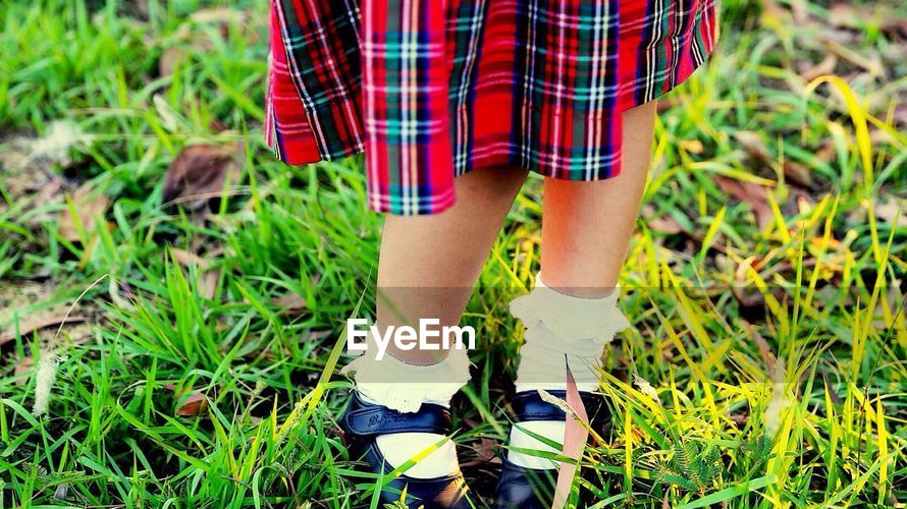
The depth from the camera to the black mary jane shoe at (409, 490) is 114.7 cm.
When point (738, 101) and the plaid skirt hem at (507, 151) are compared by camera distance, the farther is point (738, 101).
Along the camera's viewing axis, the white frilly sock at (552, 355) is 120.5 cm out.
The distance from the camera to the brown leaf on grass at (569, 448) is 115.1 cm.
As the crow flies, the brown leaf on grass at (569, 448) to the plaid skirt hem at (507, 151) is 23.2 cm.
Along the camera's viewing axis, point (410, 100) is 95.3 cm out.
